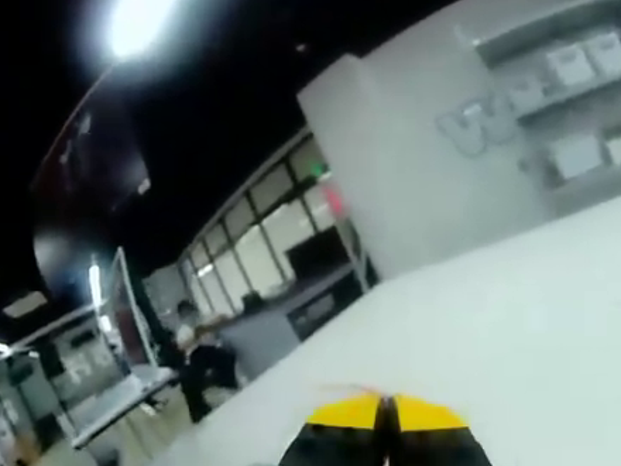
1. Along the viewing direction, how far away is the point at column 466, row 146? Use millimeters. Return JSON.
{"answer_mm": 2219}
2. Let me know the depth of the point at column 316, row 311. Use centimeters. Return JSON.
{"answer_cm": 235}
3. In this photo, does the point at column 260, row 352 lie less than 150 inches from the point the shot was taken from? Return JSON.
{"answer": true}
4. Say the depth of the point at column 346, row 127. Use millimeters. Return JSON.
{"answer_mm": 2722}
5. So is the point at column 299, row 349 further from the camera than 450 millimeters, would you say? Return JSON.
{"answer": true}
